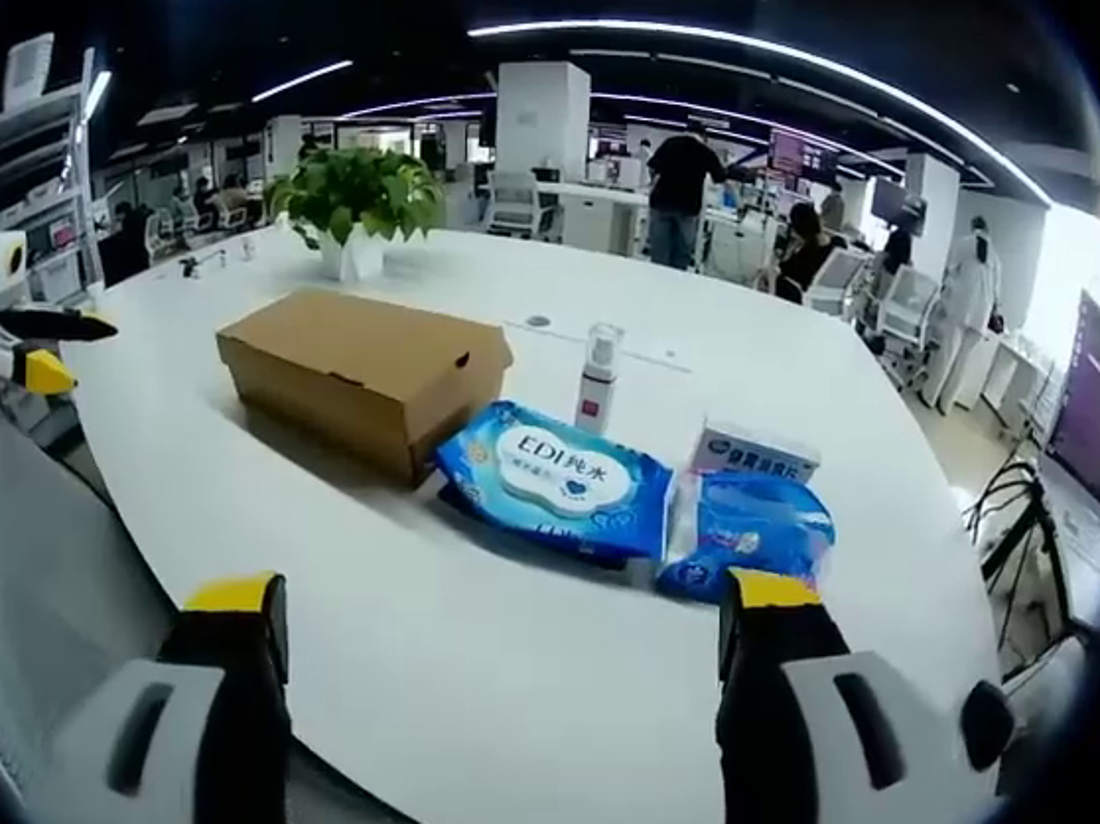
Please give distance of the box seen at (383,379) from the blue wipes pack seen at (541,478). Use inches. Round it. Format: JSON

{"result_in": 6}

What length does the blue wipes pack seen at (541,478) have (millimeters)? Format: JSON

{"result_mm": 176}

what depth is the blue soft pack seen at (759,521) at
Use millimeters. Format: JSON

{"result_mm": 238}

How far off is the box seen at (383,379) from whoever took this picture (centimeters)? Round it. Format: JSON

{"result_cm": 31}

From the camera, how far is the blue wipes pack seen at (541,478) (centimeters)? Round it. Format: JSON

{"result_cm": 31}

